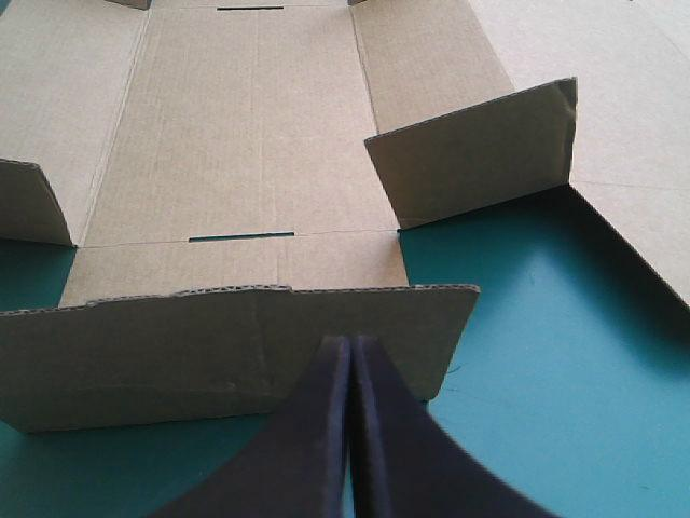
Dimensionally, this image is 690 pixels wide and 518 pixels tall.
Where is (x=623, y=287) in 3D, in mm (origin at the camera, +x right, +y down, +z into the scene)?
(148, 28, 284)

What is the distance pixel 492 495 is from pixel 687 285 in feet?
0.871

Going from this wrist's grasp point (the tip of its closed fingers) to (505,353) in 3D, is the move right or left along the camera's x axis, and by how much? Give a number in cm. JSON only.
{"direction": "right", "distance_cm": 7.6}

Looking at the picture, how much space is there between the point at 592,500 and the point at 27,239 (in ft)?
0.994

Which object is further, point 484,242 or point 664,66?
point 664,66

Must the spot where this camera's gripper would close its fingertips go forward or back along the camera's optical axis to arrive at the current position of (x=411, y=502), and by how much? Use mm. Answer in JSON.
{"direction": "back", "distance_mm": 60}

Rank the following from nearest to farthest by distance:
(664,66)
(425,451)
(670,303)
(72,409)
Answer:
(425,451) → (72,409) → (670,303) → (664,66)

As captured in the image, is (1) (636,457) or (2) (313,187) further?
(2) (313,187)

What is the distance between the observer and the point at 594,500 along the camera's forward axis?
0.216 metres

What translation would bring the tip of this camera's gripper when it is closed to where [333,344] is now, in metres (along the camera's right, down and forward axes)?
(-0.004, -0.009, -0.010)

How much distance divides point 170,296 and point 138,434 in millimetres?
96

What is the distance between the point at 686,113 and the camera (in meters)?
0.384

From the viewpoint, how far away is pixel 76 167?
0.333 m

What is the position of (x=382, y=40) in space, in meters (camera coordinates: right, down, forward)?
(0.032, -0.161, 0.446)

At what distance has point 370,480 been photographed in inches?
2.74

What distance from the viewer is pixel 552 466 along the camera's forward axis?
224 millimetres

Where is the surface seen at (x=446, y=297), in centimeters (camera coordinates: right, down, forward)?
(3.5, 2.1, 17.9)

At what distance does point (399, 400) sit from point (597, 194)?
0.278 meters

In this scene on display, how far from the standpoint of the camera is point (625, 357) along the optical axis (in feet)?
0.844

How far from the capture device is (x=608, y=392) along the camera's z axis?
0.805 ft

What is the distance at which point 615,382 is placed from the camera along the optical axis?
0.816 ft

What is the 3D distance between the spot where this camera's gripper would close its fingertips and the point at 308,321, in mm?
63

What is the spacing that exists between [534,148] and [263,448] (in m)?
0.250

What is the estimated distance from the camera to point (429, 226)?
0.311 metres

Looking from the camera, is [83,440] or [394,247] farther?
[394,247]

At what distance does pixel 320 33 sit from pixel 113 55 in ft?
0.541

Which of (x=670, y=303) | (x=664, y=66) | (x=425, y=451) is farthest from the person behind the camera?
(x=664, y=66)
